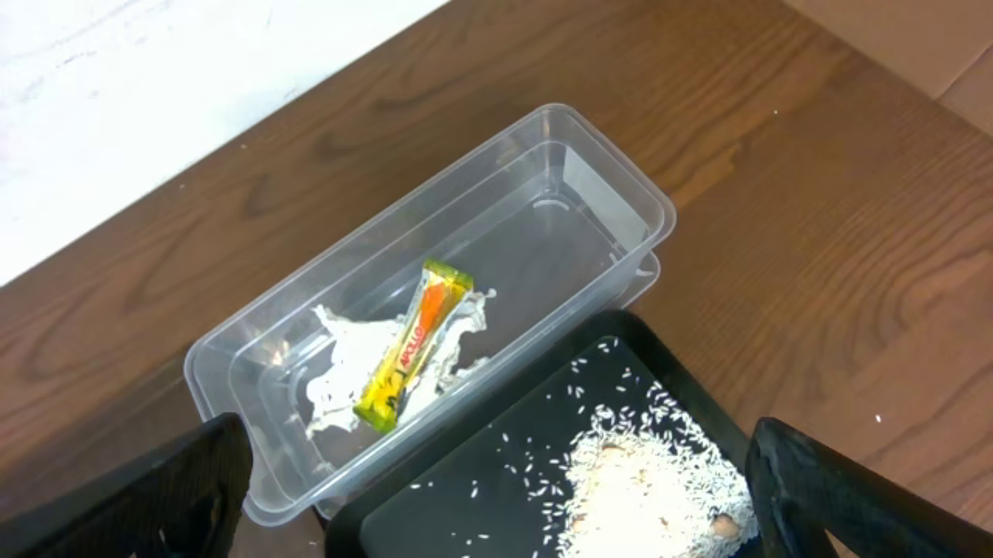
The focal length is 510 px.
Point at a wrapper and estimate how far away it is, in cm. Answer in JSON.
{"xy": [411, 344], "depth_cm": 38.8}
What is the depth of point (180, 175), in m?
0.516
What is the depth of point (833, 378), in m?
0.373
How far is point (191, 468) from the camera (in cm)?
7.8
